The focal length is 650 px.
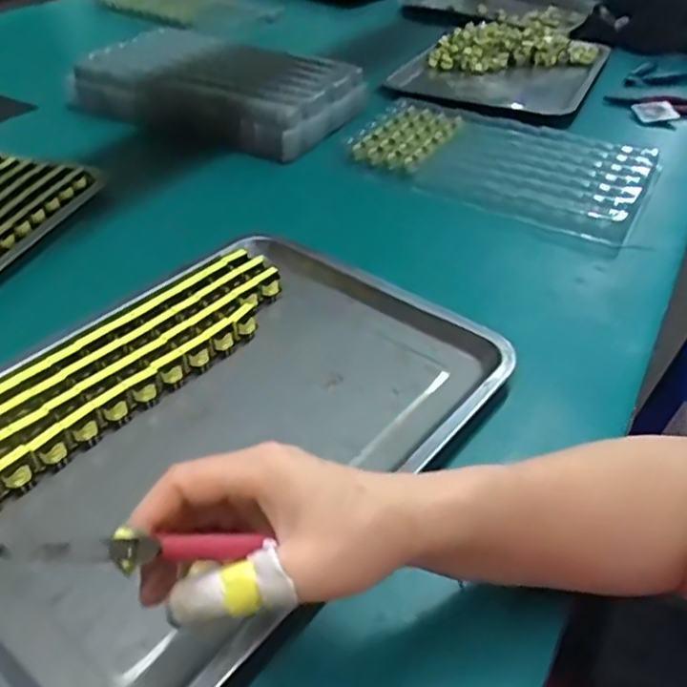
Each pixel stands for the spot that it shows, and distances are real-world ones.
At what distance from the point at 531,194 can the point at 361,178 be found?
0.649 ft

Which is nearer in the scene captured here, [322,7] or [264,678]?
[264,678]

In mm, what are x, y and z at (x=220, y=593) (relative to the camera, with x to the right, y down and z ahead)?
(-46, 93, 243)

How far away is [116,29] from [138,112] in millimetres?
540

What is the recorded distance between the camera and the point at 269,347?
524mm

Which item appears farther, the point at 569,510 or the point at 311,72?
the point at 311,72

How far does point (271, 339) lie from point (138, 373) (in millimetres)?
114

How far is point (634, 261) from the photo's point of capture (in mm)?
634

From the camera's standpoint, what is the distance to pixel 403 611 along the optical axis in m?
0.340

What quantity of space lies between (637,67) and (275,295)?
0.846 meters

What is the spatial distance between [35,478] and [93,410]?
0.178 feet

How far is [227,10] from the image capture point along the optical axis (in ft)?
4.028

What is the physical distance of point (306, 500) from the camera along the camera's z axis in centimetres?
25.8

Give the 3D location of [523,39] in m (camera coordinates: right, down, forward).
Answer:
(0.304, -0.514, 1.102)

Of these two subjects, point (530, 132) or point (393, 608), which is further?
point (530, 132)

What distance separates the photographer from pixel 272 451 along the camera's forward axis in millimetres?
271

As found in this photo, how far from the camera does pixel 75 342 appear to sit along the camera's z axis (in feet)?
1.602

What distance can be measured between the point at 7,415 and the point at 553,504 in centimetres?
34.8

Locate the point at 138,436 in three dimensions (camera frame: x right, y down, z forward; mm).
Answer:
(-144, 65, 457)

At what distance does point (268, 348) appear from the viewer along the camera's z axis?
521mm

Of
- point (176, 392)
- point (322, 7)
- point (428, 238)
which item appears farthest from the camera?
point (322, 7)

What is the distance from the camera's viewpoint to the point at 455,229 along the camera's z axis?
2.373 feet

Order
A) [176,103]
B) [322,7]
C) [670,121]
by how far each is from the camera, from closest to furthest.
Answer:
[176,103]
[670,121]
[322,7]
